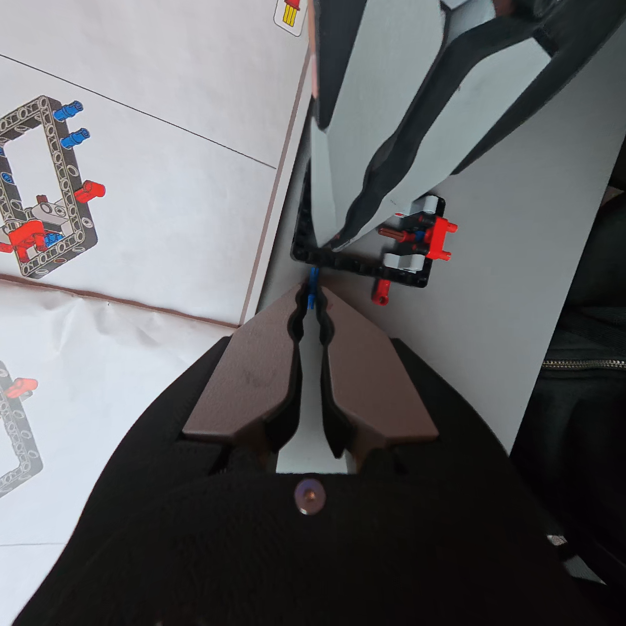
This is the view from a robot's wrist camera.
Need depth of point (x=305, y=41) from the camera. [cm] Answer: 13.1
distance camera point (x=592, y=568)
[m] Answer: 0.228
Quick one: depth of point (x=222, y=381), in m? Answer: 0.078
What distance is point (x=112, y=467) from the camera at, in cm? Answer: 5.8
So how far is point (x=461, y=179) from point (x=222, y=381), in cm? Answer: 19.1
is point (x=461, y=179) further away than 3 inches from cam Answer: yes
